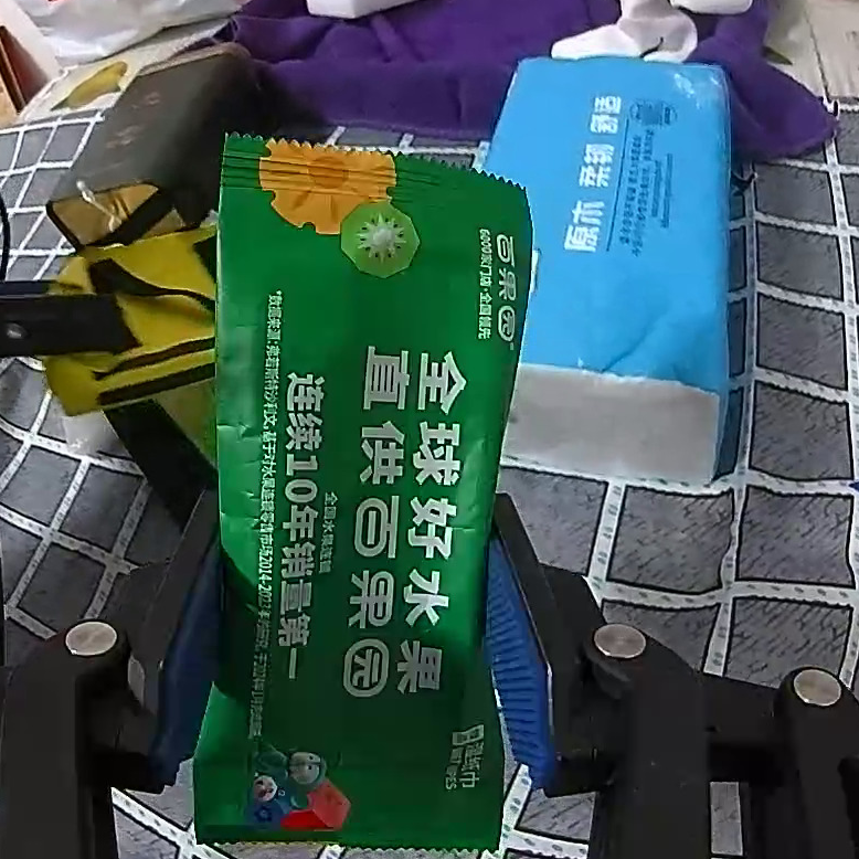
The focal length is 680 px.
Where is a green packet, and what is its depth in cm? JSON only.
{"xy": [370, 320], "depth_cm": 10.4}
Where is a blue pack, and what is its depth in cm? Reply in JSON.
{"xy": [615, 151], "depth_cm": 20.6}
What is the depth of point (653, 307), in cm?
16.8
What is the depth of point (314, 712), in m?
0.098
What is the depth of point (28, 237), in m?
0.415
